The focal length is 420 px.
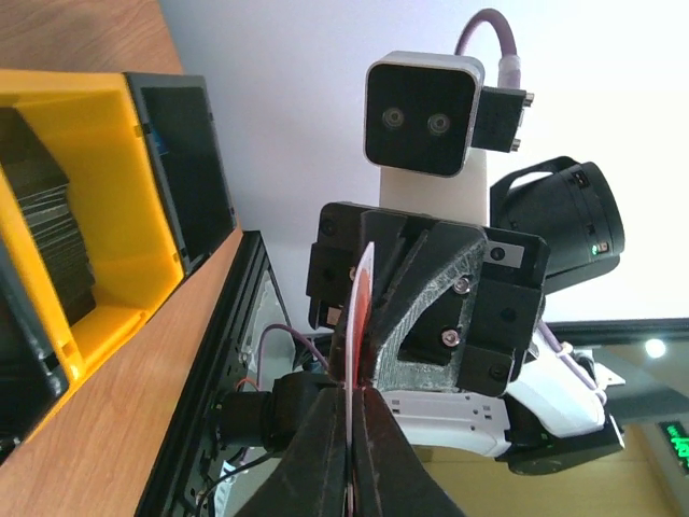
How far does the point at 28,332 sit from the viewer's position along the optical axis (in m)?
0.180

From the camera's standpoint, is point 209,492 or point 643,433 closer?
point 209,492

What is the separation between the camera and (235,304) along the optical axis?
1.907 ft

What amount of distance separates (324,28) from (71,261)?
0.391 meters

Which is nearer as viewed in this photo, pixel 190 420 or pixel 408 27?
pixel 190 420

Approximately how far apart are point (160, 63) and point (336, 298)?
38.8 cm

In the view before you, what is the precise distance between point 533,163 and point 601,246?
0.421 metres

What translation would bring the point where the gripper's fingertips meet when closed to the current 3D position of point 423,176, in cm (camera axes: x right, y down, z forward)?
(3.4, -7.0, 8.3)

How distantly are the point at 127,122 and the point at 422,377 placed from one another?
235mm

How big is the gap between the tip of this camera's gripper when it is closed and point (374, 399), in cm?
1.3

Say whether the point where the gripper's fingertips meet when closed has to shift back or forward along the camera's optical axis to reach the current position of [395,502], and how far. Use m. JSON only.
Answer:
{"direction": "back", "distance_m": 0.042}

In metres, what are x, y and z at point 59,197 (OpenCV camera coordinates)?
(-0.183, -0.040, 0.271)

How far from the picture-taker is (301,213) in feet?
2.242

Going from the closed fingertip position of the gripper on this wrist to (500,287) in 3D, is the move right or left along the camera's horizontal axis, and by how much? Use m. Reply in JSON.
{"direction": "right", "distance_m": 0.065}

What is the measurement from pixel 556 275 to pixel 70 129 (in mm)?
313

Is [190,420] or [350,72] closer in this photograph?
[190,420]

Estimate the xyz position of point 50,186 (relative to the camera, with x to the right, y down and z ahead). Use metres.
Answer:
(-0.182, -0.046, 0.261)

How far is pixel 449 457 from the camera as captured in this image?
11.259 feet

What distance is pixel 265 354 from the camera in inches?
27.11

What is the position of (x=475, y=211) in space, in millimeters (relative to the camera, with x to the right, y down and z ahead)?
(56, -20, 176)

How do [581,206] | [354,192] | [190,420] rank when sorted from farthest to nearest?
1. [354,192]
2. [190,420]
3. [581,206]

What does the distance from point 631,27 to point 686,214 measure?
0.321 meters

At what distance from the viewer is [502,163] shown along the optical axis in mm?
596

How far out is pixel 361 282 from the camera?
10.2 cm

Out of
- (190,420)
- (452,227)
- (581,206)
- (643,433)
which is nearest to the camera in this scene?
(452,227)

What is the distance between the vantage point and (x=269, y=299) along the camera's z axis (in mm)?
730

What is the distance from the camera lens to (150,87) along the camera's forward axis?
0.283 metres
